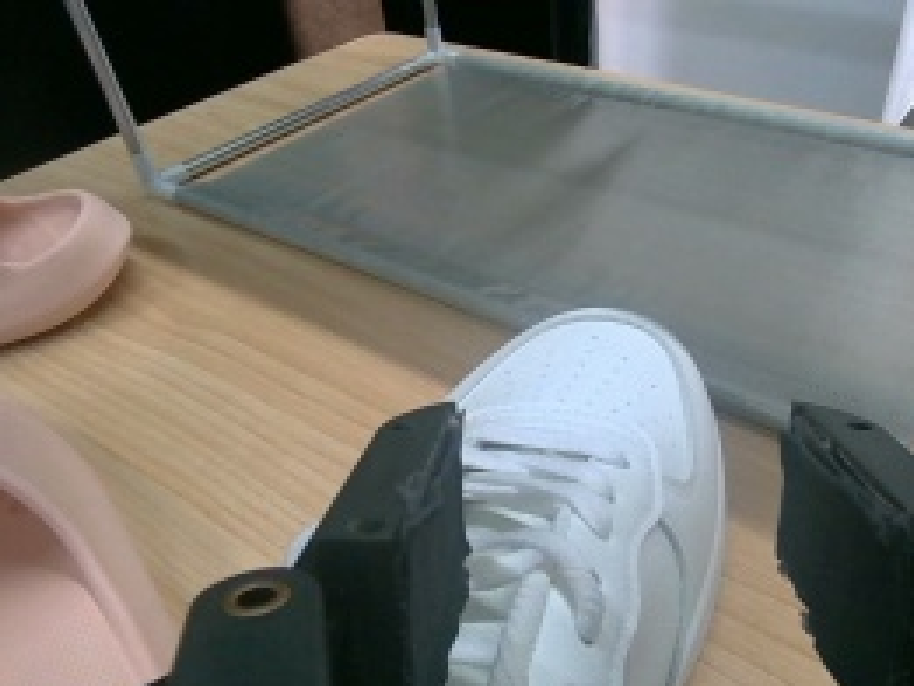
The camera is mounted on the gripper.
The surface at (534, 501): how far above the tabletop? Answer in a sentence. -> It's 83 millimeters up.
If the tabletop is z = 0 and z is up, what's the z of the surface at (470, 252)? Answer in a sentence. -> It's 0 millimeters up.
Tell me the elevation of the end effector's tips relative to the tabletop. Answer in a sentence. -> The drop is 123 millimeters.
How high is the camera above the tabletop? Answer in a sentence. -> The camera is at 206 millimeters.
